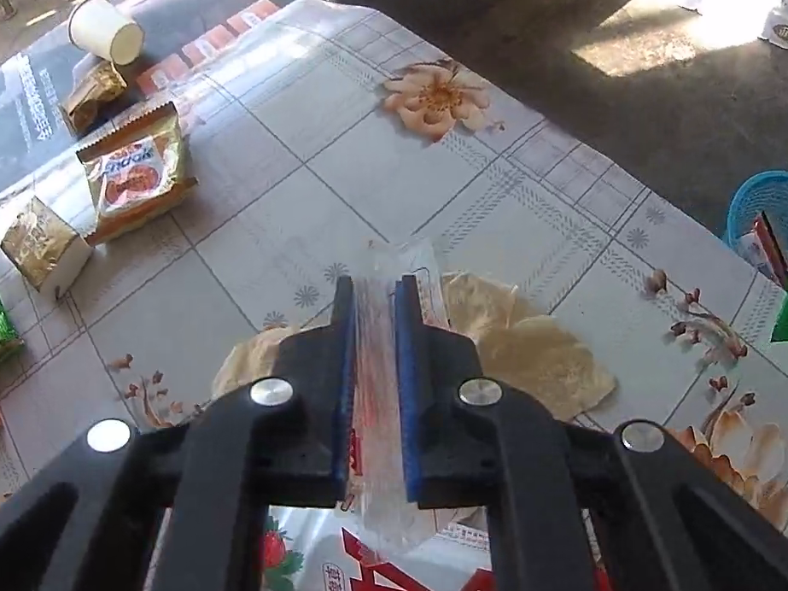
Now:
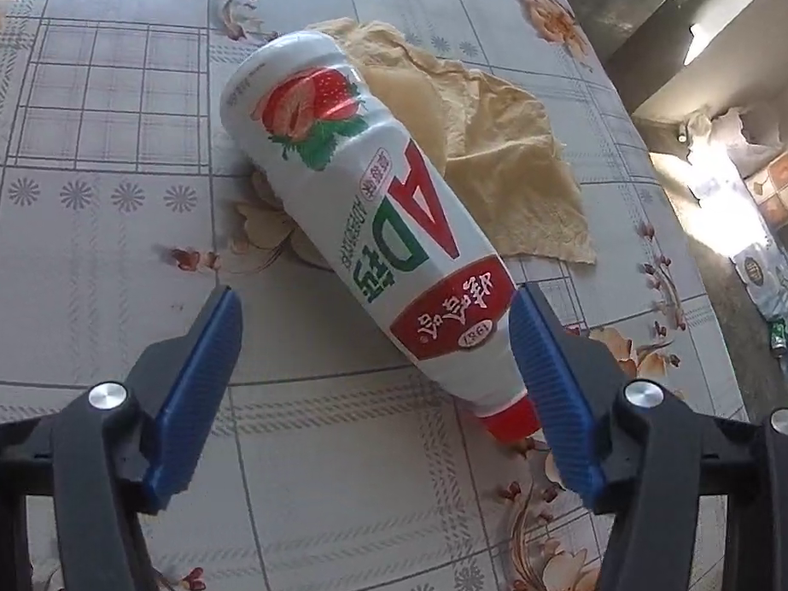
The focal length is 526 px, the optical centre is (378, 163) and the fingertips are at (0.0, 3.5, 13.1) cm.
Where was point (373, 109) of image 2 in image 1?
[297, 530]
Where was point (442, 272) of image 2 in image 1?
out of view
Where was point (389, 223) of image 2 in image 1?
out of view
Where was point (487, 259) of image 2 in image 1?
[470, 580]
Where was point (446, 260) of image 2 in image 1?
out of view
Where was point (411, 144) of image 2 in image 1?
[347, 538]
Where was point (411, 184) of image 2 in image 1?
[368, 575]
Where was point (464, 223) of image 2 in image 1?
[434, 566]
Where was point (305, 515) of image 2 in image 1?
out of view
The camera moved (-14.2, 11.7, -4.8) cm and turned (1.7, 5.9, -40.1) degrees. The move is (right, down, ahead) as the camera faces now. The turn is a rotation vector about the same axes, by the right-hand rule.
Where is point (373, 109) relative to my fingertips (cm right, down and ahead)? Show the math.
Match in image 1: (297, 530)
Lens distortion: too large to triangulate
Depth ≈ 21.3 cm
Right of the camera = (x - centre x) · depth / focal length = (373 - 378) · 21.3 / 526 = -0.2 cm
Down from the camera = (y - centre y) · depth / focal length = (109 - 163) · 21.3 / 526 = -2.2 cm
From the fingertips = (right, down, depth) - fingertips = (-0.2, -2.2, 21.3) - (0.0, 3.5, 13.1) = (-0.2, -5.7, 8.2) cm
Between the fingers? no
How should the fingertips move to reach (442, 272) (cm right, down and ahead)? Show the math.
Match in image 1: out of view, so can't triangulate
Depth ≈ 19.1 cm
Right of the camera ≈ 2.4 cm
Down from the camera ≈ 4.1 cm
From the fingertips = (right, down, depth) - fingertips = (2.4, 4.1, 19.1) - (0.0, 3.5, 13.1) = (2.4, 0.6, 6.0) cm
Between the fingers? no
